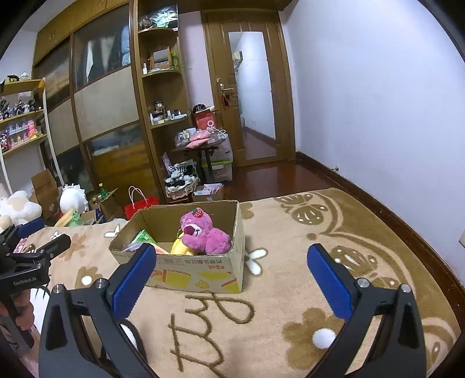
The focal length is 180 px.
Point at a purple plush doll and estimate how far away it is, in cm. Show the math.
Position in the image: (200, 236)
Edges: (190, 248), (212, 226)
Span in the image = √((212 − 190)² + (248 − 226)²) = 31 px
Physical span ≈ 5.0 cm
Distance from the camera = focal length × physical span ÷ span in the image = 180 × 5.0 ÷ 31 = 29.0 cm
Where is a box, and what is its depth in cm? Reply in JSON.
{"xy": [218, 273], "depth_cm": 25.7}
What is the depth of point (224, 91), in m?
1.711
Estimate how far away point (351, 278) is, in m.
0.064
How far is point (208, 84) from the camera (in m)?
1.655
